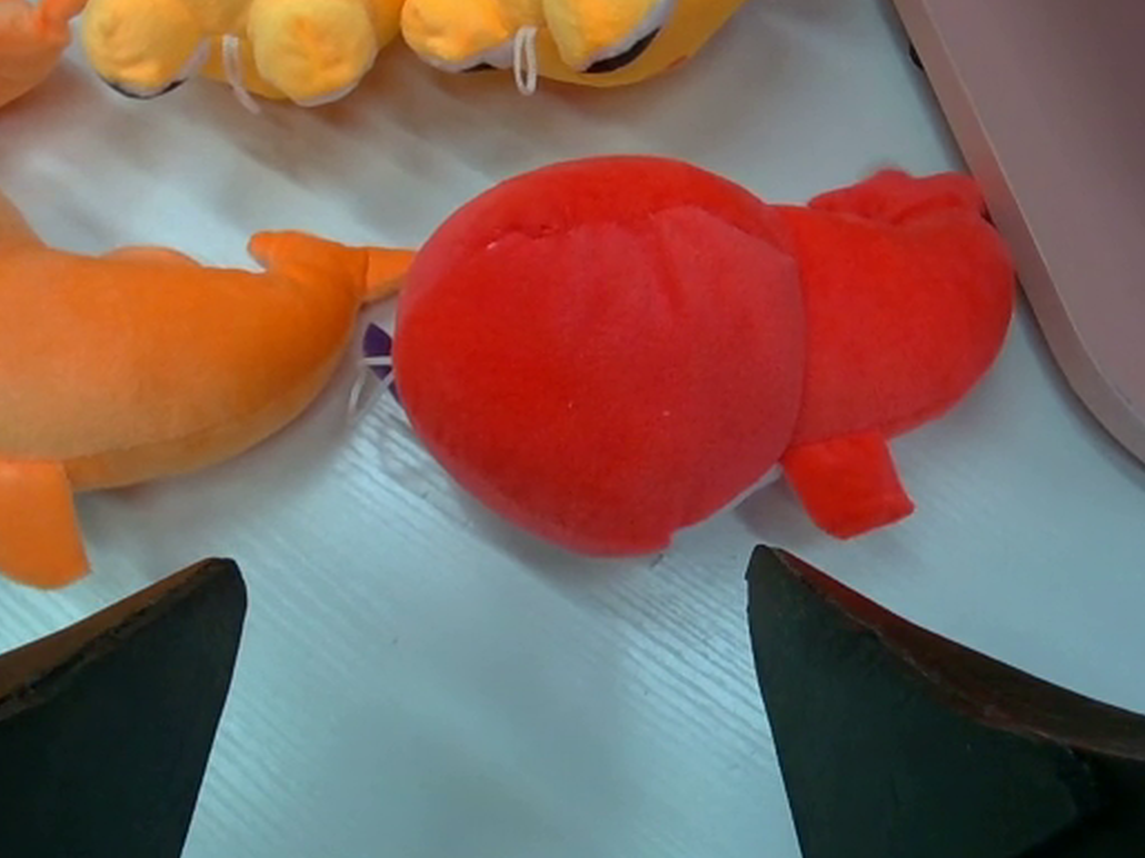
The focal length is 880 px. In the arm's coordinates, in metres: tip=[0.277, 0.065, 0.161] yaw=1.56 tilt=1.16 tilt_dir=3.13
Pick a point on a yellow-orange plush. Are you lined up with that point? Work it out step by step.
Yellow-orange plush: pixel (283, 10)
Where the gripper would land, going straight down: (515, 646)
Error right in the picture ~ -0.062 m
Error up in the picture ~ 0.171 m
Picture right, in the arm's axes = (cos(yaw), sin(yaw)) = (cos(1.56), sin(1.56)) = (0.011, 1.000)
Picture up, in the arm's axes = (-sin(yaw), cos(yaw)) = (-1.000, 0.011)
Move = error right * picture right + error up * picture up = -0.062 * (0.011, 1.000) + 0.171 * (-1.000, 0.011) = (-0.172, -0.060) m
Goal = tip + move = (0.277, 0.065) + (-0.172, -0.060) = (0.105, 0.005) m
Length of the move = sqrt((-0.172)**2 + (-0.060)**2) = 0.182 m
Lined up (within 0.02 m)? 0.182 >= 0.02, so no
